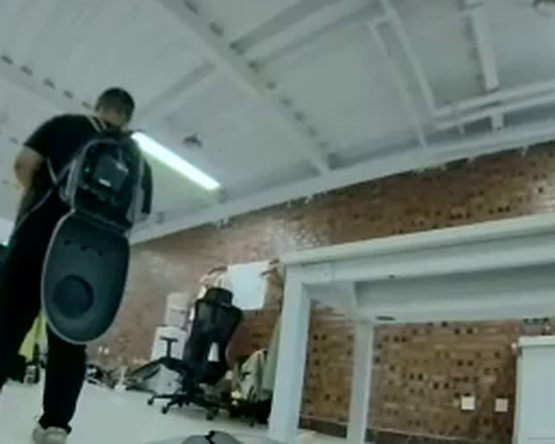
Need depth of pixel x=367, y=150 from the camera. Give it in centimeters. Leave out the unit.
377.0

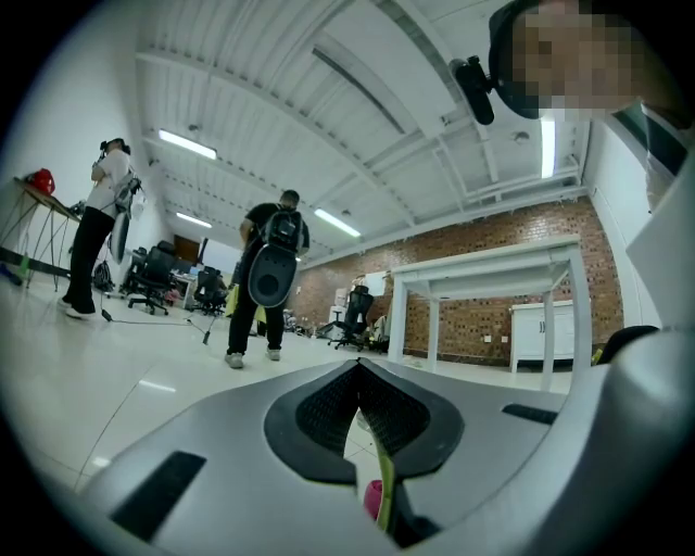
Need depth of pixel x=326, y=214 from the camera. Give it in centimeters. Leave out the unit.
319.4

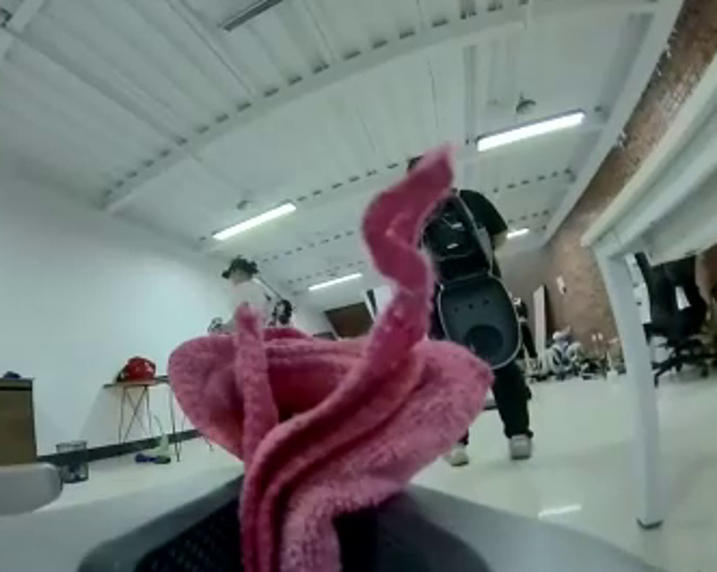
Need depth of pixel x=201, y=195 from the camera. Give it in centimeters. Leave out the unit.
357.4

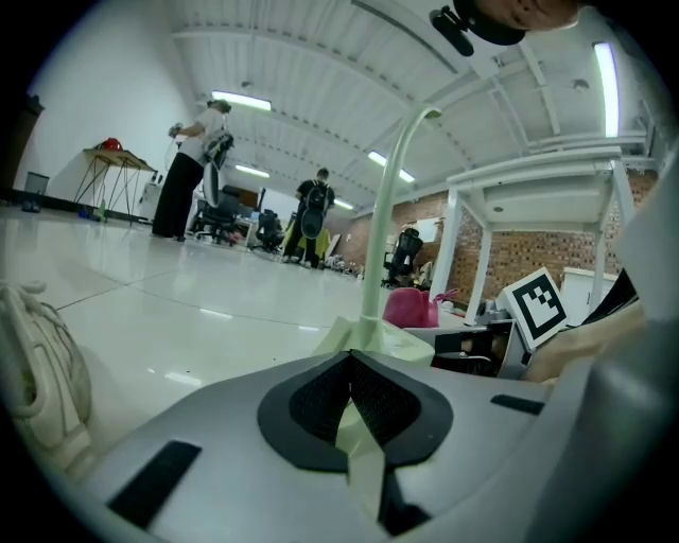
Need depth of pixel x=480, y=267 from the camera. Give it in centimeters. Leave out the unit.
92.3

